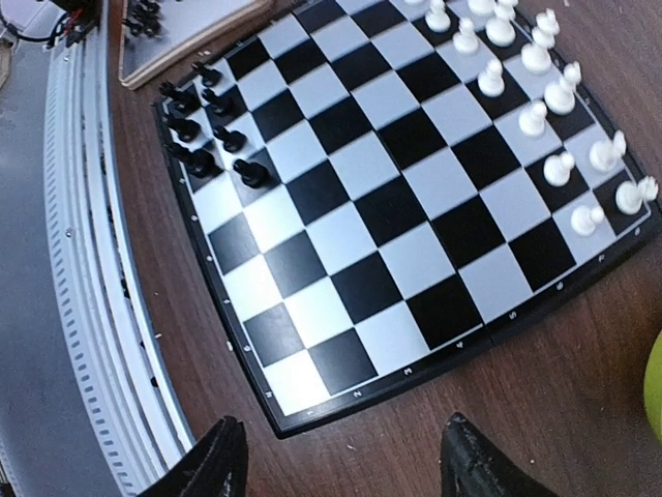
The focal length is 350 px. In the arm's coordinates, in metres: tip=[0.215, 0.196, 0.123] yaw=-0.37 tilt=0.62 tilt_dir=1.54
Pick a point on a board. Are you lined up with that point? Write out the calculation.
Board: at (405, 238)
Going straight down, the gripper lands at: (382, 372)
Gap right in the picture ≈ 0.015 m
Gap up in the picture ≈ 0.074 m
Picture right, in the arm's axes = (cos(yaw), sin(yaw)) = (cos(-0.37), sin(-0.37)) = (0.932, -0.362)
Picture up, in the arm's axes = (-sin(yaw), cos(yaw)) = (0.362, 0.932)
Move = gap right × picture right + gap up × picture up = 0.015 × (0.932, -0.362) + 0.074 × (0.362, 0.932) = (0.041, 0.064) m
Target = tip + move = (0.215, 0.196) + (0.041, 0.064) = (0.256, 0.260) m
Distance to move = √(0.041² + 0.064²) = 0.076 m
Lined up (within 0.02 m)? 0.076 ≥ 0.02, so no
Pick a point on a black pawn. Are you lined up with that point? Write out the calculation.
Black pawn: at (253, 173)
Going straight down, the gripper lands at: (382, 372)
Gap right in the picture ≈ -0.073 m
Gap up in the picture ≈ 0.119 m
Picture right, in the arm's axes = (cos(yaw), sin(yaw)) = (cos(-0.37), sin(-0.37)) = (0.932, -0.362)
Picture up, in the arm's axes = (-sin(yaw), cos(yaw)) = (0.362, 0.932)
Move = gap right × picture right + gap up × picture up = -0.073 × (0.932, -0.362) + 0.119 × (0.362, 0.932) = (-0.025, 0.137) m
Target = tip + move = (0.215, 0.196) + (-0.025, 0.137) = (0.190, 0.333) m
Distance to move = √((-0.025)² + 0.137²) = 0.139 m
Lined up (within 0.02 m)? 0.139 ≥ 0.02, so no
